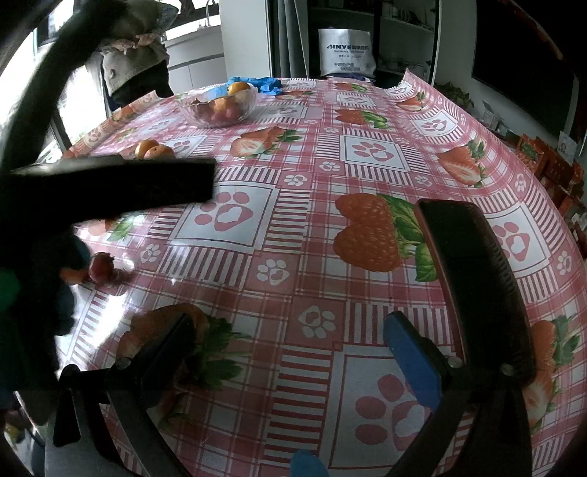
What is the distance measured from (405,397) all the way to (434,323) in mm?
47

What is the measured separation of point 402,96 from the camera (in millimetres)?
380

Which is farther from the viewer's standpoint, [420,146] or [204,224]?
[420,146]

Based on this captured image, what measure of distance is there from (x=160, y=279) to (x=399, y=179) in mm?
219

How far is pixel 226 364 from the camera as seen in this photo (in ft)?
0.330

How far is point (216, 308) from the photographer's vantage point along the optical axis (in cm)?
12.0

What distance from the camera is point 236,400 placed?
3.52 inches

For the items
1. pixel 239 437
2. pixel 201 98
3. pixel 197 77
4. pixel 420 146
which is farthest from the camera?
pixel 197 77

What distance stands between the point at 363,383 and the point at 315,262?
0.248ft

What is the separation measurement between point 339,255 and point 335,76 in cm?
131.0

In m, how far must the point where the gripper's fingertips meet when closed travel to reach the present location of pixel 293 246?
0.043

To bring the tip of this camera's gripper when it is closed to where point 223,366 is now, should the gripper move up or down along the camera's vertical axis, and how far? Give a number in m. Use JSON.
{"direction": "down", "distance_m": 0.022}

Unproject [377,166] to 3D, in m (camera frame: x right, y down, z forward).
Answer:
(0.090, -0.085, 0.203)

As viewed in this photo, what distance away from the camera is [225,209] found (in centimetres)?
16.8

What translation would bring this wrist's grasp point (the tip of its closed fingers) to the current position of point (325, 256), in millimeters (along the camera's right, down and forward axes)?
(22, -33, 10)

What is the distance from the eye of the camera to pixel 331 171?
197 mm

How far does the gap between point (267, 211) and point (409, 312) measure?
0.393 ft

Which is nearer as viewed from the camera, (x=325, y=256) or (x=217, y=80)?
(x=325, y=256)

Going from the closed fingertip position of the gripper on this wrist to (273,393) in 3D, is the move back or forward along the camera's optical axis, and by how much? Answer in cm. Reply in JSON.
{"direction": "back", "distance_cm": 3.7}

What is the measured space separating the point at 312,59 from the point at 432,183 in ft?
3.966

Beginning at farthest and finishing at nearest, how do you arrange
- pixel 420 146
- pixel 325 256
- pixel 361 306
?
pixel 420 146 > pixel 325 256 > pixel 361 306

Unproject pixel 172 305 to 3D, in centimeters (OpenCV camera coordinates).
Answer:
(-7.0, 3.3, 12.1)

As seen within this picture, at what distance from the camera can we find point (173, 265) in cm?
13.9

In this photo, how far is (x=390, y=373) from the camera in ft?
0.306

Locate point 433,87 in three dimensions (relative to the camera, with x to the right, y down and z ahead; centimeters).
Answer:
(108.3, -121.7, 107.3)

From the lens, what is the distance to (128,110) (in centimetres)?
44.0

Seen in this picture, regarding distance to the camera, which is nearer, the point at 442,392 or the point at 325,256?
the point at 442,392
